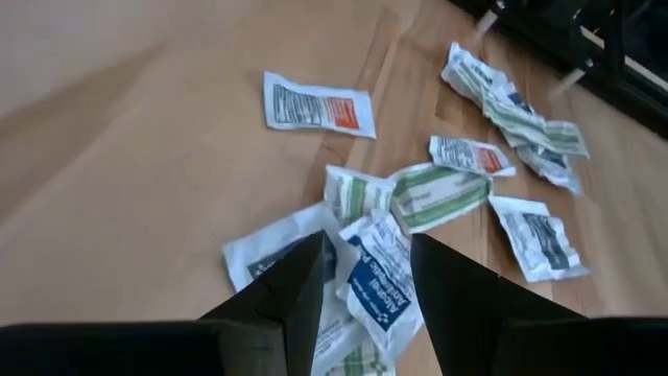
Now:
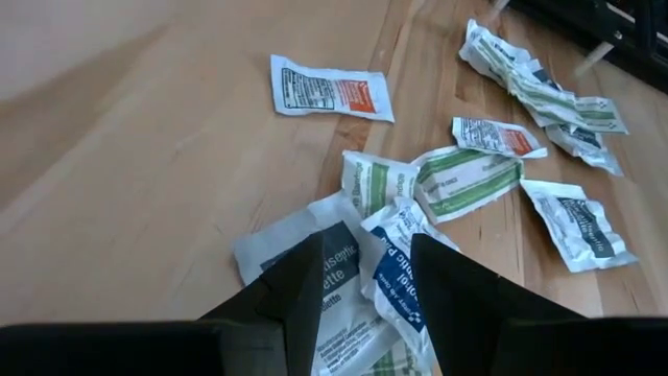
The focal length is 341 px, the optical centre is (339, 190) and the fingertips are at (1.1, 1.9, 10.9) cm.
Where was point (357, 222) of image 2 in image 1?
[336, 231]
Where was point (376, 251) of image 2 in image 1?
[351, 258]
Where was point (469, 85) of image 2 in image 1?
[448, 105]
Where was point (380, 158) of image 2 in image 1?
[360, 173]
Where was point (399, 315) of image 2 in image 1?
[369, 316]
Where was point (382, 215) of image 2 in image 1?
[359, 225]
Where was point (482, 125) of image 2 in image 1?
[457, 144]
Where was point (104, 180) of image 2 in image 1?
[109, 186]
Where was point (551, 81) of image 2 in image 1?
[525, 104]
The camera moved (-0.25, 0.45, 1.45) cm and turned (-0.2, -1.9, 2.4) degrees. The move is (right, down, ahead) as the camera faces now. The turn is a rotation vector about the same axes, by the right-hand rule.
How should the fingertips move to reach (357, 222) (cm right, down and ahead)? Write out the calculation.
In image 1: (336, 231)
Lens distortion: small
With the camera's turn undone = (336, 231) rotated by (0.2, 1.9, -2.4) degrees = (349, 230)
Shift in x = 349 - 357 = -8 px, too small to triangulate
Estimated depth ≈ 13.0 cm
Right of the camera = (x - centre x) * depth / focal length = (357 - 339) * 13.0 / 341 = 0.7 cm
Down from the camera = (y - centre y) * depth / focal length = (222 - 190) * 13.0 / 341 = 1.2 cm
Offset = (right, down, depth) - fingertips = (0.7, 1.2, 13.0) - (1.1, 1.9, 10.9) = (-0.4, -0.7, 2.1) cm
Between the fingers? no
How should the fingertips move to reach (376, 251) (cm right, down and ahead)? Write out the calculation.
In image 1: (351, 258)
Lens distortion: small, but the point shifts too little to triangulate reliably
Estimated depth ≈ 12.2 cm
Right of the camera = (x - centre x) * depth / focal length = (376 - 339) * 12.2 / 341 = 1.3 cm
Down from the camera = (y - centre y) * depth / focal length = (251 - 190) * 12.2 / 341 = 2.2 cm
Offset = (right, down, depth) - fingertips = (1.3, 2.2, 12.2) - (1.1, 1.9, 10.9) = (0.2, 0.3, 1.3) cm
Between the fingers? maybe
